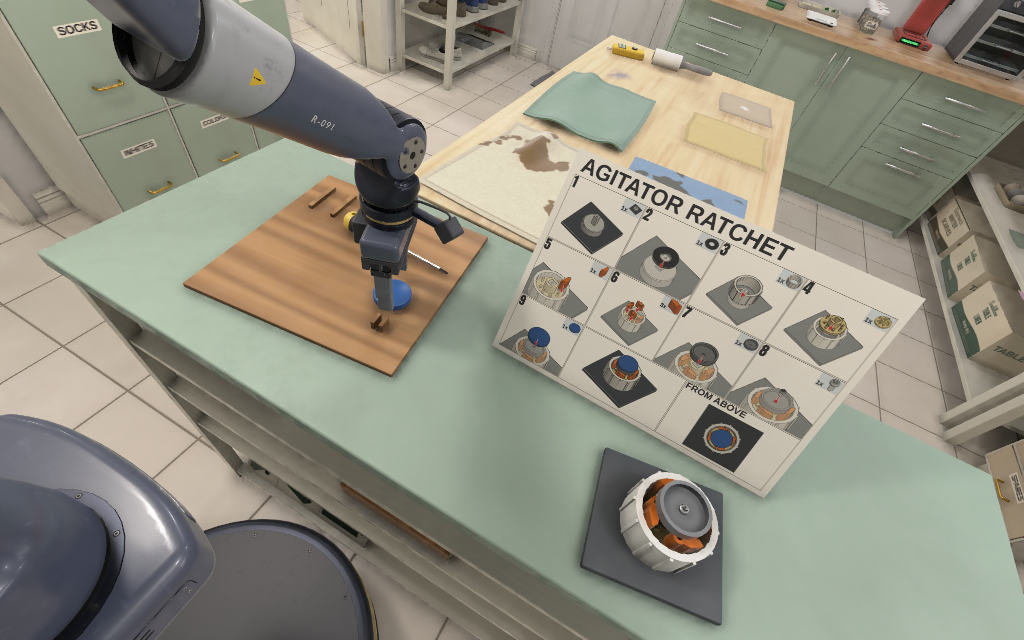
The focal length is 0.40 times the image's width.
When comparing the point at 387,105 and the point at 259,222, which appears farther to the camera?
the point at 259,222

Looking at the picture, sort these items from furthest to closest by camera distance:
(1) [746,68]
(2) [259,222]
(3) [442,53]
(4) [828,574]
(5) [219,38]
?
(3) [442,53], (1) [746,68], (2) [259,222], (4) [828,574], (5) [219,38]

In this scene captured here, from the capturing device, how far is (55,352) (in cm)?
144.0

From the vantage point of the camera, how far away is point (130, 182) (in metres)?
1.609

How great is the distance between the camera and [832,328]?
507 millimetres

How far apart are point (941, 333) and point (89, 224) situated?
13.451 ft

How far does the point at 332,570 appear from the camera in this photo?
97.2 centimetres

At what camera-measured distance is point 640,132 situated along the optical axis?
1229mm

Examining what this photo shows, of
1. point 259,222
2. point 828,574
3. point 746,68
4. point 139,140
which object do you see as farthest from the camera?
point 746,68

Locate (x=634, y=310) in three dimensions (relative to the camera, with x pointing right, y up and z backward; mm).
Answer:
(162, 13, -577)

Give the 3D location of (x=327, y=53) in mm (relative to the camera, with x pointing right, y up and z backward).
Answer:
(-1359, 1964, -3215)

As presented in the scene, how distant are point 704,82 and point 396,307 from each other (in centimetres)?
153.4

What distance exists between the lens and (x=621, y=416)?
614mm

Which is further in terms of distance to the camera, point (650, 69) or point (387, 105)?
point (650, 69)

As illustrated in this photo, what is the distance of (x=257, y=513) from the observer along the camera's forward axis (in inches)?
48.94

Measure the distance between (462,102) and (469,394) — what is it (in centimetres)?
298.5

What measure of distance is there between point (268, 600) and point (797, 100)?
3.450m

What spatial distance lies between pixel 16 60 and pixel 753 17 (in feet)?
10.677

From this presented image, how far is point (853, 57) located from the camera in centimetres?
243.2

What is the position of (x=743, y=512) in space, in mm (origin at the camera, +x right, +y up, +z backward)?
(298, -248, -562)

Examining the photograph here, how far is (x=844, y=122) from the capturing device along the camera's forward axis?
263.6cm

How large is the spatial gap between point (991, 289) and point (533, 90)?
2.393 metres

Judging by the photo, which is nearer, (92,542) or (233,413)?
(92,542)
